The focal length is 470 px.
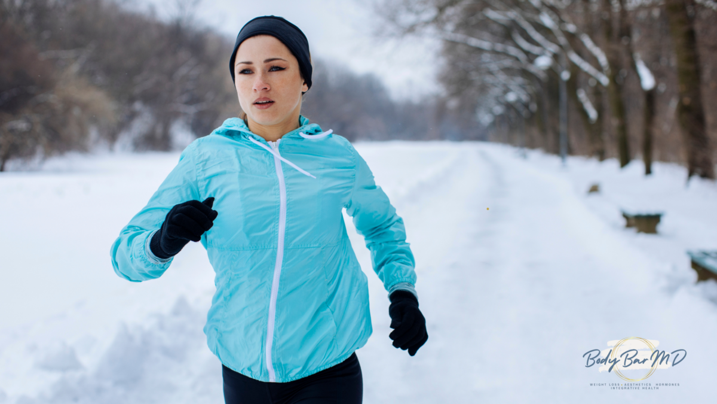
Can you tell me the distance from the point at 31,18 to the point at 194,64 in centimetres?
1157

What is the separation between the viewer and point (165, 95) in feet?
96.6

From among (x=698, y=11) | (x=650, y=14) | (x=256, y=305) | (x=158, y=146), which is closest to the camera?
(x=256, y=305)

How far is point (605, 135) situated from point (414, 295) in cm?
2823

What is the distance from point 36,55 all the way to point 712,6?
57.2 ft

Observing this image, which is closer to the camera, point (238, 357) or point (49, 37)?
point (238, 357)

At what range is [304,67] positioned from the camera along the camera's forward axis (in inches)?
59.7

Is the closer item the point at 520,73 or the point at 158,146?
the point at 158,146

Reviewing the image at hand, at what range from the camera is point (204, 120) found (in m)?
29.8

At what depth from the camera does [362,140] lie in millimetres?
20812

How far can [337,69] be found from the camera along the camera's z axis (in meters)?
12.6

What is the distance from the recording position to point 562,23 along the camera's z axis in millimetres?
18875

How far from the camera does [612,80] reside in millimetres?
15406

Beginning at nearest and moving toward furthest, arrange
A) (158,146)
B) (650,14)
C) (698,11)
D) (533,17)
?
(698,11)
(650,14)
(533,17)
(158,146)

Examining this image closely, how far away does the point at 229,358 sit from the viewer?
143cm

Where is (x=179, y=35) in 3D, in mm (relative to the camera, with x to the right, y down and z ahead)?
(-11571, -10779, 30125)

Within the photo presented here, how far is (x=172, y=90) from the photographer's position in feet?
98.2

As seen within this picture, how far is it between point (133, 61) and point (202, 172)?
31.9 m

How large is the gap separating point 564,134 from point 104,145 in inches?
884

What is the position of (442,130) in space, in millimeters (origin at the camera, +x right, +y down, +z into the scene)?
(6188, -5241, 34344)

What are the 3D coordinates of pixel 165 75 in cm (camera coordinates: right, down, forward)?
(-1240, -811, 2998)

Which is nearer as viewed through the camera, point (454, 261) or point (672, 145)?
point (454, 261)

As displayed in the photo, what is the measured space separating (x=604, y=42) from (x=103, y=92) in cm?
2054
